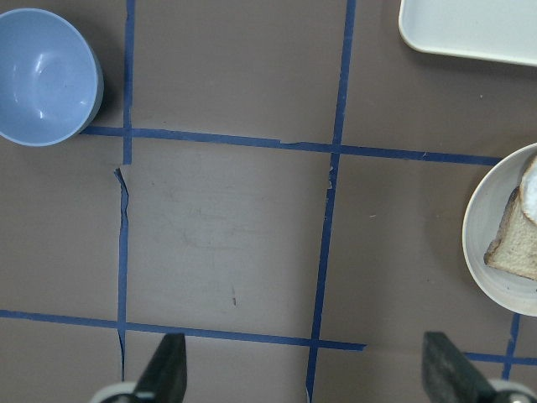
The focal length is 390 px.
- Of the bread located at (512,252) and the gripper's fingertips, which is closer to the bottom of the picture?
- The gripper's fingertips
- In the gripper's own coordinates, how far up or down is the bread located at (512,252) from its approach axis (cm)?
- Down by 2.9 cm
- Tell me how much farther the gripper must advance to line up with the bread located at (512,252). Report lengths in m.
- 0.278 m
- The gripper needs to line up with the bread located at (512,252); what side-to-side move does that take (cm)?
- Right by 25.8 cm
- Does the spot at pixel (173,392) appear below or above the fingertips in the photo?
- Below
